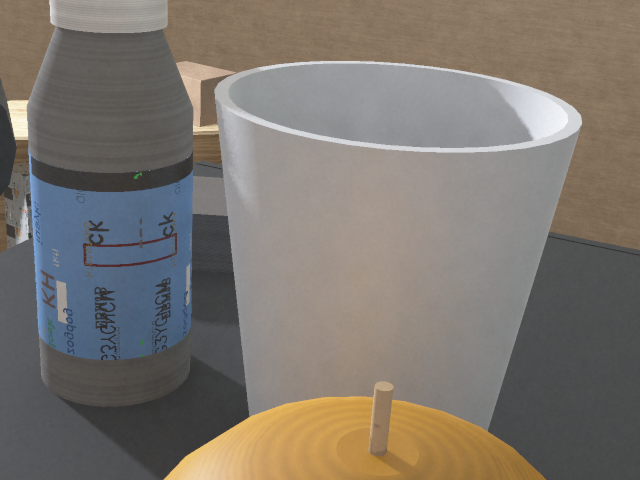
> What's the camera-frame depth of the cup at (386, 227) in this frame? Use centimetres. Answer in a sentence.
I'd say 18.5 cm.
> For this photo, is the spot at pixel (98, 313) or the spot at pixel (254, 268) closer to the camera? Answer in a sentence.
It looks like the spot at pixel (254, 268) is nearer.
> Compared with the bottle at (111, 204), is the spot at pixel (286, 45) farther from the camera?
Yes.
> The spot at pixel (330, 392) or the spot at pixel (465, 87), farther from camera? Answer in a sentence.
The spot at pixel (465, 87) is farther.
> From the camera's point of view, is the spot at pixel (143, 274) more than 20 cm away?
Yes.
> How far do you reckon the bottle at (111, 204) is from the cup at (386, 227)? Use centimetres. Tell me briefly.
Looks like 9.0 cm.
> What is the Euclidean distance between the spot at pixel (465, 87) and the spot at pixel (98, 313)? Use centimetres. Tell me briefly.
Somewhere around 11.5 cm.
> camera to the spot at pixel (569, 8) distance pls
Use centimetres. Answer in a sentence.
I'd estimate 361.4 cm.
